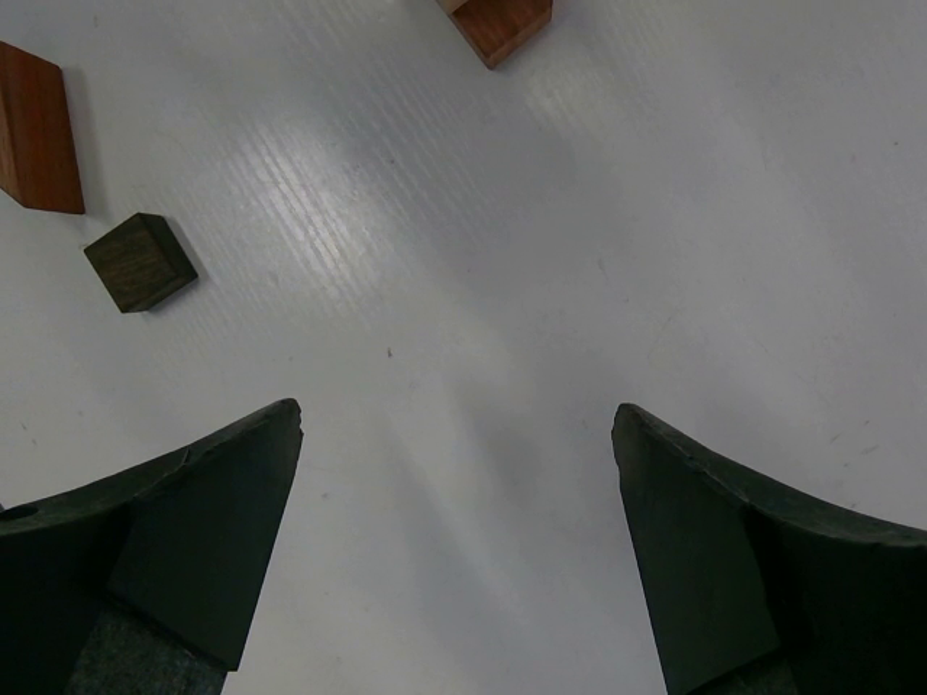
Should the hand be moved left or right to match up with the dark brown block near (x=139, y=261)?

left

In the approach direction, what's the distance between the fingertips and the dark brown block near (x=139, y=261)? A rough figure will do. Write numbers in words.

eight centimetres

